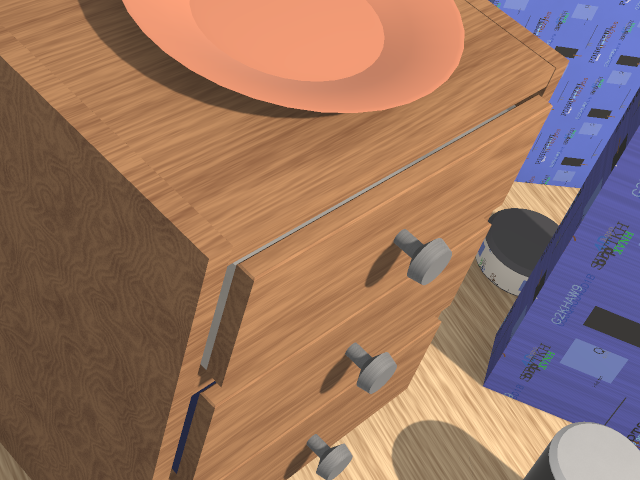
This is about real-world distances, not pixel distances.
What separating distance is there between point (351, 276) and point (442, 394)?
31.8 cm

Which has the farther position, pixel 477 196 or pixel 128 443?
pixel 477 196

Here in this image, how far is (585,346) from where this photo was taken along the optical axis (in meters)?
0.830

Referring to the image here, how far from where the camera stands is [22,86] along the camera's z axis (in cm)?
53.0

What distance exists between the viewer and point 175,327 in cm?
52.2

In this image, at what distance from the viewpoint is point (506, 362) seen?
2.843ft

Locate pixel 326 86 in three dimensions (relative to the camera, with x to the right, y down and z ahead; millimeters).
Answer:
(3, -79, 568)

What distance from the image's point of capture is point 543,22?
937 mm

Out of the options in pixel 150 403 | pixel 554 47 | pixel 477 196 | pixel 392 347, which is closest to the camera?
pixel 150 403

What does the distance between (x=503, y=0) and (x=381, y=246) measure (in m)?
0.400

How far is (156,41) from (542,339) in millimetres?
427

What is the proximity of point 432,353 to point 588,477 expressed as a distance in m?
0.213

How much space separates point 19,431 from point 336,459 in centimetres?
20.9

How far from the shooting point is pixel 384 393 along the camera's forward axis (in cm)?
81.1

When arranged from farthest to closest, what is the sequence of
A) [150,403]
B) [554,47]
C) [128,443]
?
[554,47] > [128,443] > [150,403]

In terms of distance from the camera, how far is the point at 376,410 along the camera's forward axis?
32.60 inches

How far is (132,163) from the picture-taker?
50.5 cm

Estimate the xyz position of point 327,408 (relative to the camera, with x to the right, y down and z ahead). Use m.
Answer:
(0.005, 0.111, 0.726)

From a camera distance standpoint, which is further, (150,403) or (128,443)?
(128,443)

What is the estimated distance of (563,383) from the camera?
0.863 metres

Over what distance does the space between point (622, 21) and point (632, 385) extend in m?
0.318

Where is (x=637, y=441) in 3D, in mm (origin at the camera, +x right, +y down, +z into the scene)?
(255, 162, 882)

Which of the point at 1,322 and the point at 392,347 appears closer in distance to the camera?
the point at 1,322
